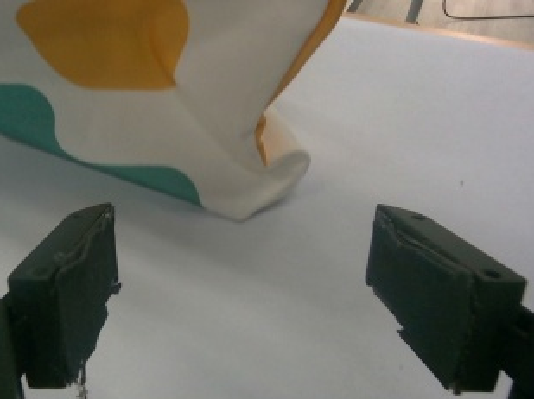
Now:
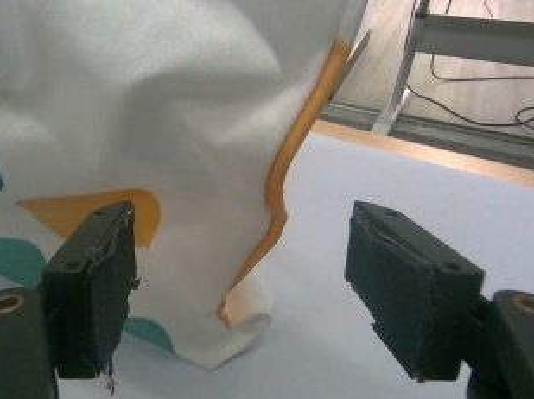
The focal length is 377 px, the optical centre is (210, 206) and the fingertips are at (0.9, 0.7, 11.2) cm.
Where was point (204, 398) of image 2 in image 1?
[233, 247]
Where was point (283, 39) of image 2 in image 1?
out of view
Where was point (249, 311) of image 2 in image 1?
[287, 148]
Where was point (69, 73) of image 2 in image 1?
out of view
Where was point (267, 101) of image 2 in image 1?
out of view
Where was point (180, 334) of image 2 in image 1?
[206, 180]
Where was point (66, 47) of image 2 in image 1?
out of view
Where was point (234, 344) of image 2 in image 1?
[266, 192]
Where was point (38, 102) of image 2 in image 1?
out of view
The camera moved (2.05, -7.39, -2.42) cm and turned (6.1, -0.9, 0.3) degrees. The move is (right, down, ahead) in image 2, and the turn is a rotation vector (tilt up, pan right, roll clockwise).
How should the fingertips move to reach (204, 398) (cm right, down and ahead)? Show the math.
Match in image 1: (233, 247)
Lens distortion: small
With the camera's turn undone = (233, 247) rotated by (-6.1, 0.9, -0.3) degrees = (240, 288)
Disparity in y = 288 - 398 = -110 px
Pixels from centre = 288 - 206 = 82 px
Depth = (focal length * move down - pixels from centre * move ahead) / disparity = (377 * (-7.39) - 82 * (-2.42)) / (-110) = (-2786.03 - (-198.44)) / (-110) = -2587.59 / (-110) = 23.5 cm
Right of the camera = (x - centre x) * depth / focal length = (204 - 210) * 23.5 / 377 = -0.4 cm
Down from the camera = (y - centre y) * depth / focal length = (398 - 206) * 23.5 / 377 = 12.0 cm
From the fingertips = (right, down, depth) - fingertips = (-0.4, 12.0, 23.5) - (0.9, 0.7, 11.2) = (-1.3, 11.3, 12.3) cm
Between the fingers? no
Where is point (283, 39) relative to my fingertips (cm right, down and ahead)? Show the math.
Match in image 1: out of view, so can't triangulate
Depth ≈ 11.8 cm
Right of the camera = (x - centre x) * depth / focal length = (283 - 210) * 11.8 / 377 = 2.3 cm
Down from the camera = (y - centre y) * depth / focal length = (39 - 206) * 11.8 / 377 = -5.2 cm
From the fingertips = (right, down, depth) - fingertips = (2.3, -5.2, 11.8) - (0.9, 0.7, 11.2) = (1.4, -5.9, 0.6) cm
Between the fingers? no
